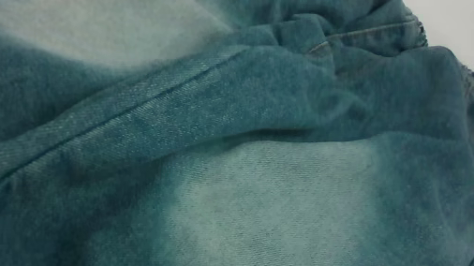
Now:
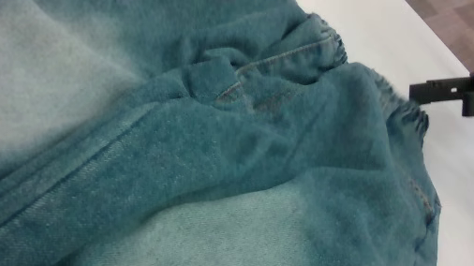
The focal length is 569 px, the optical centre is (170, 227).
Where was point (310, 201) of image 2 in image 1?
[384, 161]
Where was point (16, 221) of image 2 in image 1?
[128, 115]
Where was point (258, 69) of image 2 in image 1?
[341, 41]
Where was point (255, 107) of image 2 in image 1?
[336, 73]
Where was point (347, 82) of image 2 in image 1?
[428, 62]
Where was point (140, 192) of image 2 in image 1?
[231, 116]
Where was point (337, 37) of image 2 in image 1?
[419, 24]
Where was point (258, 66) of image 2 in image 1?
[341, 38]
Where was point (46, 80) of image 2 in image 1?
[150, 18]
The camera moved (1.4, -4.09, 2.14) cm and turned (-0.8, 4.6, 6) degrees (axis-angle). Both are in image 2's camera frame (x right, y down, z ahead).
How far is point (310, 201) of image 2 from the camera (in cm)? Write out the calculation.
In image 1: (384, 161)
Lens distortion: small
Without the rotation = (384, 161) rotated by (0.8, -4.6, -6) degrees = (326, 136)
Shift in y = 136 − 201 = -65 px
Pixels from centre = 136 − 227 = -91 px
Depth = (focal length × move down − pixels from centre × move ahead) / shift = (569 × (-4.09) − (-91) × 2.14) / (-65) = (-2327.21 − (-194.74)) / (-65) = -2132.47 / (-65) = 32.8 cm
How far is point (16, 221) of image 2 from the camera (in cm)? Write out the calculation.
In image 1: (128, 115)
Lens distortion: small
Without the rotation = (128, 115) rotated by (0.8, -4.6, -6) degrees = (69, 113)
Shift in y = 113 − 221 = -108 px
Pixels from centre = 113 − 227 = -114 px
Depth = (focal length × move down − pixels from centre × move ahead) / shift = (569 × (-4.09) − (-114) × 2.14) / (-108) = (-2327.21 − (-243.96)) / (-108) = -2083.25 / (-108) = 19.3 cm
